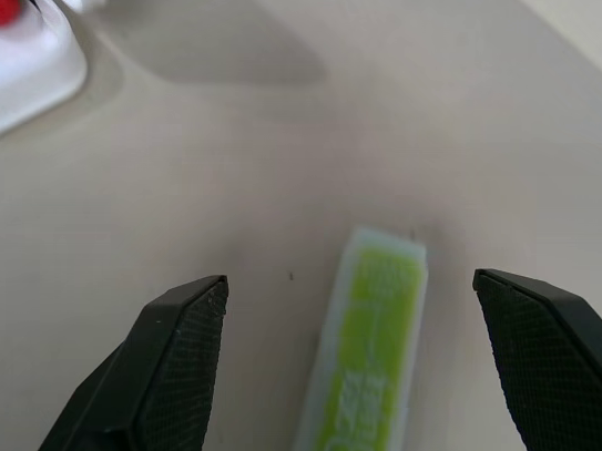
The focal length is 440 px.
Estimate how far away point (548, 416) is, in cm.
7.2
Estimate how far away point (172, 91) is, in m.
0.147
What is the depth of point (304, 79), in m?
0.158
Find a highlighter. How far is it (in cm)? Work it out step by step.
Position in the image: (361, 375)
Endpoints: (313, 368), (409, 394)
Size in pixels = √((409 − 313)² + (394 − 368)²) = 99 px
Physical size ≈ 2.5 cm
Depth = focal length × physical size ÷ size in pixels = 440 × 2.5 ÷ 99 = 11.1 cm
